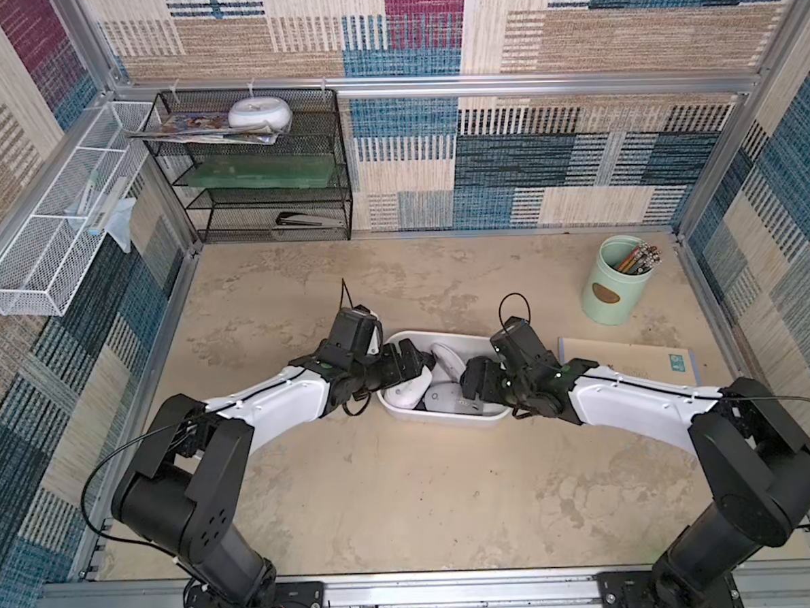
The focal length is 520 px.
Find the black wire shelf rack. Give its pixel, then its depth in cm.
(229, 199), 117.1 cm
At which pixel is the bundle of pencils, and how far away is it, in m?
(643, 258), 0.940 m
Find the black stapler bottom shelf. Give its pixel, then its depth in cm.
(304, 219), 111.2 cm
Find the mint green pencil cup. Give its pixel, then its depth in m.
(610, 295), 0.994 m
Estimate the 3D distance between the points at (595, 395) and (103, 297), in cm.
84.7
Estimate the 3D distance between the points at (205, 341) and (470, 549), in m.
0.643
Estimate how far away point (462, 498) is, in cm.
85.0
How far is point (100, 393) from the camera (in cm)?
91.3
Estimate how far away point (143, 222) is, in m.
1.086
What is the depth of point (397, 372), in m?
0.824
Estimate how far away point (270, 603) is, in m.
0.679
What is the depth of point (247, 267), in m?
1.173
